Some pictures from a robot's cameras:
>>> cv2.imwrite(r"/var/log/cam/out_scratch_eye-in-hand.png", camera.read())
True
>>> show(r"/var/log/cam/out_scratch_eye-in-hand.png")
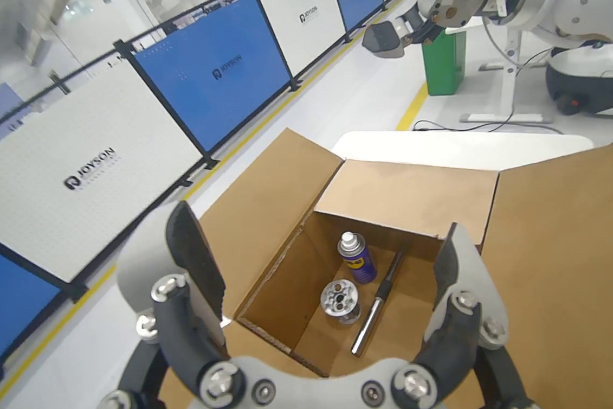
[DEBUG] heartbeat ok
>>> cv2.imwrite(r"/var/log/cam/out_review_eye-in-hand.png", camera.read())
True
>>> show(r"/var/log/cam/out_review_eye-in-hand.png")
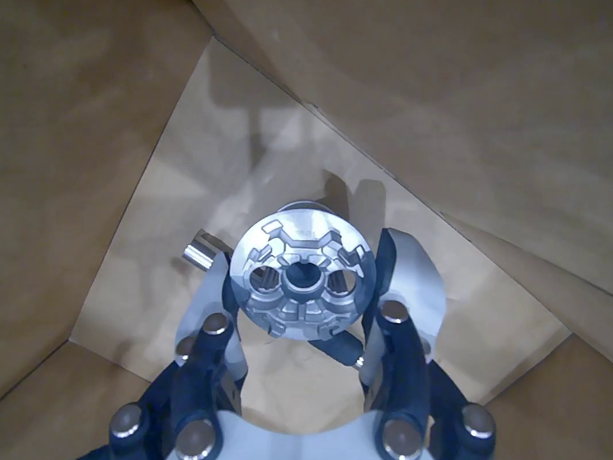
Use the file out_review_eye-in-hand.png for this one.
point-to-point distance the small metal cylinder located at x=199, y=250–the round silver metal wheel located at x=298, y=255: 7.5 centimetres
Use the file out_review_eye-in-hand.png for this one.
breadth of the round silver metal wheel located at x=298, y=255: 5.4 centimetres
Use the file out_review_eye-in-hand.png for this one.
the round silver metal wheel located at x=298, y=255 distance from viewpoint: 10.3 centimetres
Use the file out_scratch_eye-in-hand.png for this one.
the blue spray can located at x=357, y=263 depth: 39.9 centimetres
